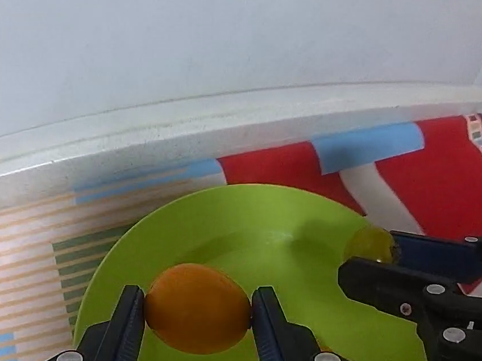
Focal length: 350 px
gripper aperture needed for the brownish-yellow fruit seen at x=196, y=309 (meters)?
0.035 m

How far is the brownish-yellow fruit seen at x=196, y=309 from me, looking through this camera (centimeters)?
Somewhere near 10.6 cm.

